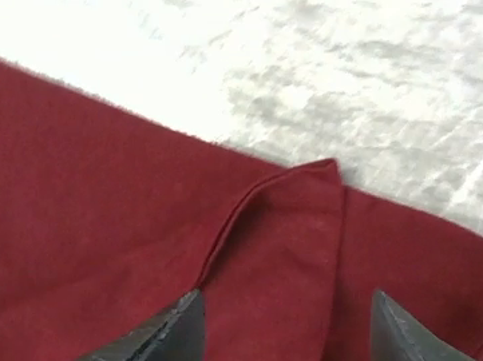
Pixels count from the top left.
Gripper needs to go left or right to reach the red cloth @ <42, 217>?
left
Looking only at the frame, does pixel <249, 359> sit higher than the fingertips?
no
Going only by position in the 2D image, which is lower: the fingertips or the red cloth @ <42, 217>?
the fingertips
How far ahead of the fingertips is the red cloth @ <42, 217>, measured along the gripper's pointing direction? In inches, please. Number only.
2.8
